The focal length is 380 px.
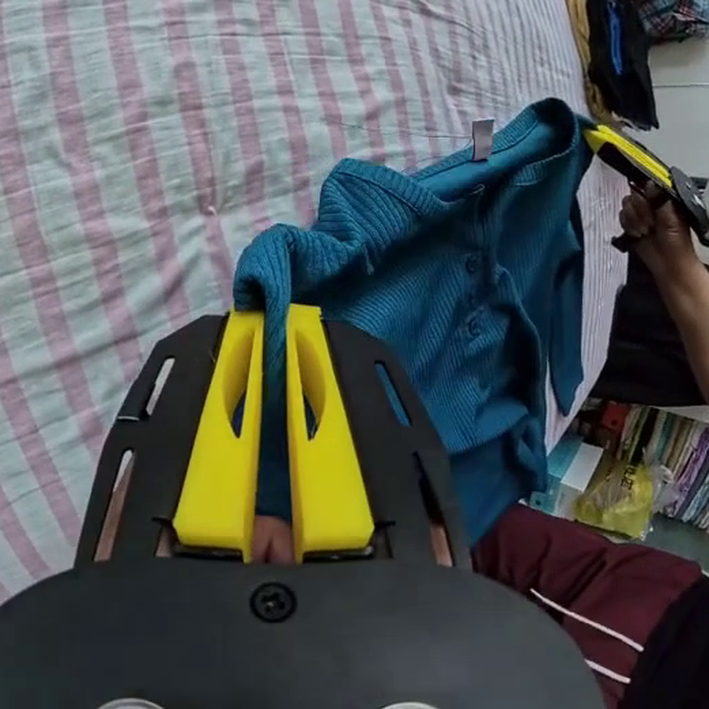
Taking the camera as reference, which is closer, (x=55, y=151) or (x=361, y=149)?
(x=55, y=151)

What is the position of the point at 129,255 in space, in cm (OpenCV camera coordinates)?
(-14.9, -6.6, 22.1)

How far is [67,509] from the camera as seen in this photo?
22.3 centimetres

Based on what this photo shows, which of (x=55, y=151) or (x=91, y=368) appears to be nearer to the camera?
(x=55, y=151)

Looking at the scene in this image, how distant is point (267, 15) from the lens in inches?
9.35

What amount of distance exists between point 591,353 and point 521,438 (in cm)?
55.8

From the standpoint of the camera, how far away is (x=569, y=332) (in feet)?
2.72

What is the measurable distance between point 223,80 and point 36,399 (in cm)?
27.3

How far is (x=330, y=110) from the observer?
30.2 cm

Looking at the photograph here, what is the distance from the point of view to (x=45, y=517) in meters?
0.21

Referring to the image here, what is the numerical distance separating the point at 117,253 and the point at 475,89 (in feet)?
1.62

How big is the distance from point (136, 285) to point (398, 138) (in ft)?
0.97

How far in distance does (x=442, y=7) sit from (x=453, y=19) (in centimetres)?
2.4

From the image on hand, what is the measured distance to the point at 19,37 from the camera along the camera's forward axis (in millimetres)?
120

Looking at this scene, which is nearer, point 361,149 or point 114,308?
point 114,308

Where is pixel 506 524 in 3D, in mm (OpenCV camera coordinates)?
(379, 405, 865)

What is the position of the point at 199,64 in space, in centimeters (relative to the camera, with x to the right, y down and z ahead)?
(-10.4, -21.3, 21.4)

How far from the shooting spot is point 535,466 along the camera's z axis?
0.79 meters

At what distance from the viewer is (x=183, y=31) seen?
196 millimetres

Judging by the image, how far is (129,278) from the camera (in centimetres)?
22.5

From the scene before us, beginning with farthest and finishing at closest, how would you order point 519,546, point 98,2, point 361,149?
point 519,546
point 361,149
point 98,2

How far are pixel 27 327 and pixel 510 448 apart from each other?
0.75 metres

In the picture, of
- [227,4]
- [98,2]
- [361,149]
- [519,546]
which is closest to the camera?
[98,2]
